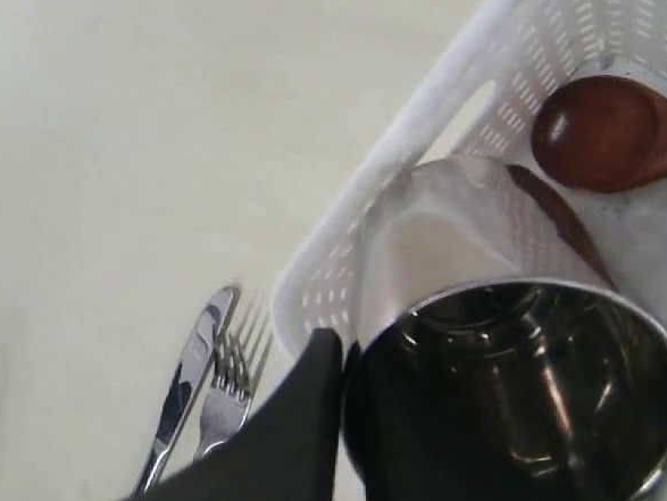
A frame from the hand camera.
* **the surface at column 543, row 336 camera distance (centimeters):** 14
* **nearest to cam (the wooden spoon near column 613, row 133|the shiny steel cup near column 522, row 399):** shiny steel cup
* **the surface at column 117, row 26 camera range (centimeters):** 32
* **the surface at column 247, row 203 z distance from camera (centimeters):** 28
